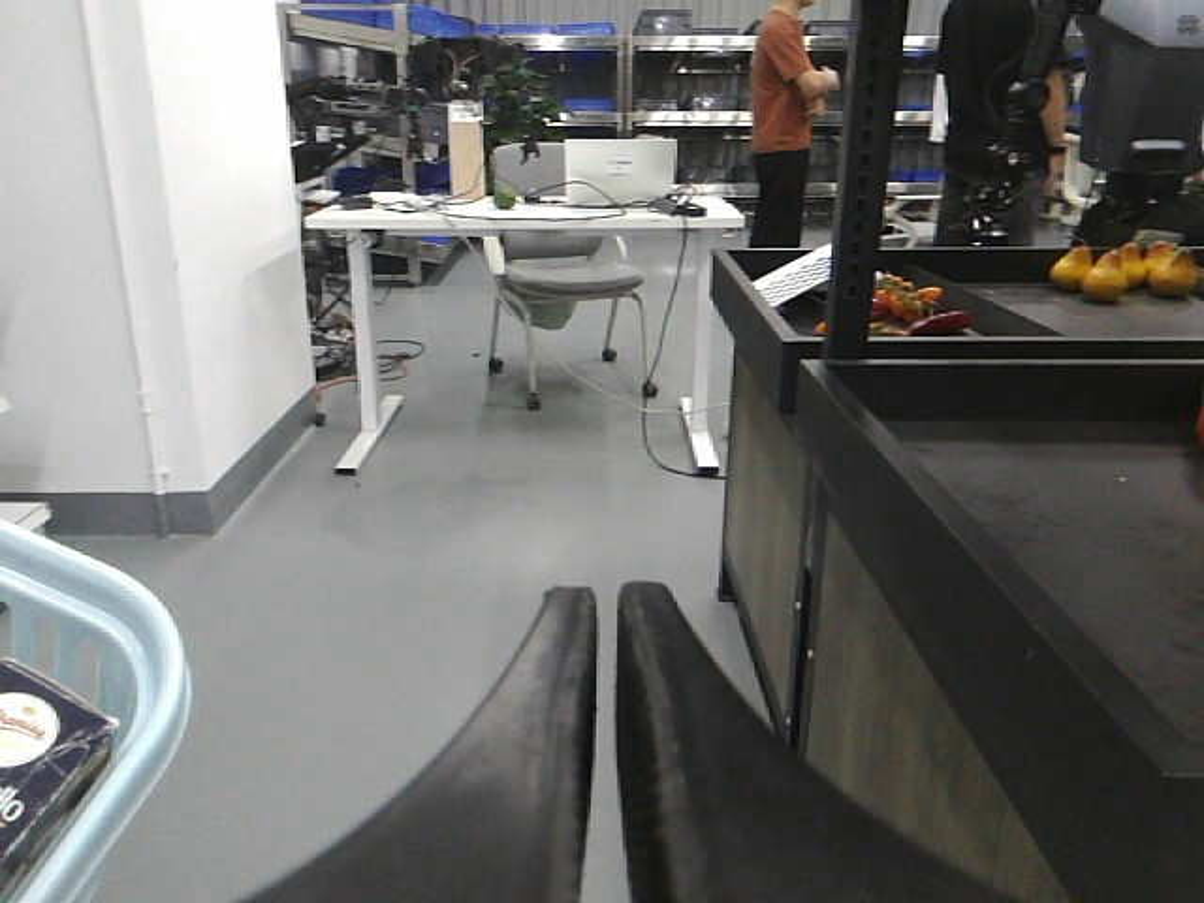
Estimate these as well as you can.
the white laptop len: 31.8 centimetres
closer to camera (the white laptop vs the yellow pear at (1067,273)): the yellow pear
